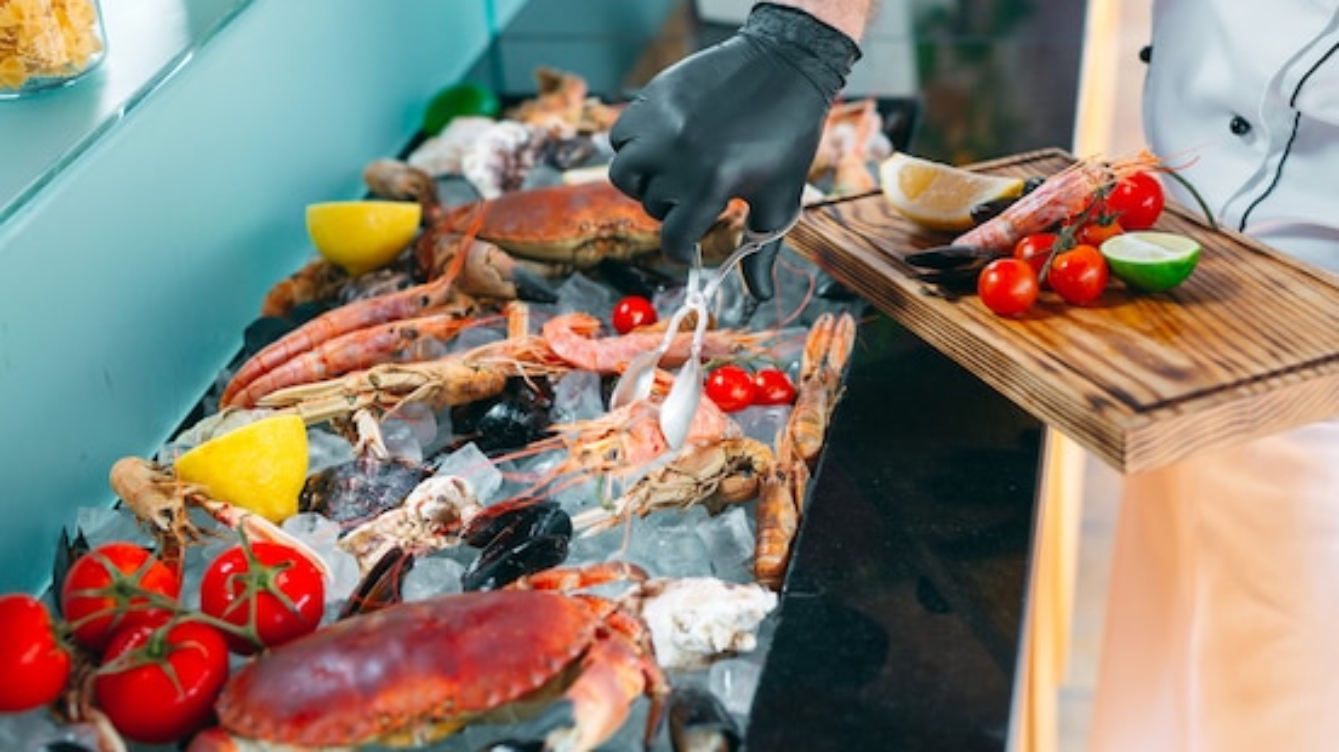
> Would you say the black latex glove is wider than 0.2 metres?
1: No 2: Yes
1
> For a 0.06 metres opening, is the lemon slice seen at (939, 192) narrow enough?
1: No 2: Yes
2
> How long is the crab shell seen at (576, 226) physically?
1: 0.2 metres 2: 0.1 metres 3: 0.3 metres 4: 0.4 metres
1
